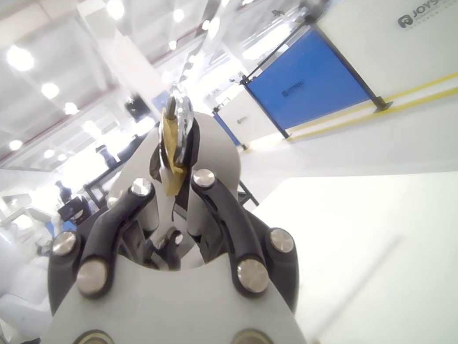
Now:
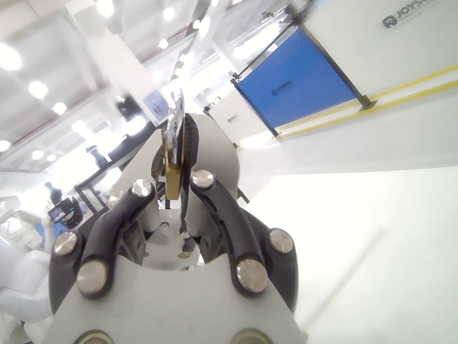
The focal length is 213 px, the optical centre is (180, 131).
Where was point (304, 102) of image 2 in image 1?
[316, 103]
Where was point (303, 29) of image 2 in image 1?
[315, 29]
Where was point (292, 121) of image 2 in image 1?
[304, 123]
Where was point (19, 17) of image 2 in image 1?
[32, 19]
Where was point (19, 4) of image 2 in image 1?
[32, 6]
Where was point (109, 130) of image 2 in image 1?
[119, 130]
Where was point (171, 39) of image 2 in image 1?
[181, 40]
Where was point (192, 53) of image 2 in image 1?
[201, 54]
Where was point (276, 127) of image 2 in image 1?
[287, 129]
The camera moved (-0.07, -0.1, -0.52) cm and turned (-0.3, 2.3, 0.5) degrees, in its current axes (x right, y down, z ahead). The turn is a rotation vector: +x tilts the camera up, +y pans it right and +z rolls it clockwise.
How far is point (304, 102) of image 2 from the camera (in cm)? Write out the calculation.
Match in image 1: (316, 103)
Lens distortion: small
Without the rotation = (316, 103) rotated by (0.3, -2.3, -0.5) degrees = (304, 101)
Shift in y = 101 - 102 = -1 px, too small to triangulate
Depth ≈ 252.2 cm
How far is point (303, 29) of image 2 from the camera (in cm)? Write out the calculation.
Match in image 1: (315, 29)
Lens distortion: small
Without the rotation = (315, 29) rotated by (0.3, -2.3, -0.5) degrees = (303, 29)
Shift in x = 303 - 303 = 0 px, too small to triangulate
Depth ≈ 203.5 cm
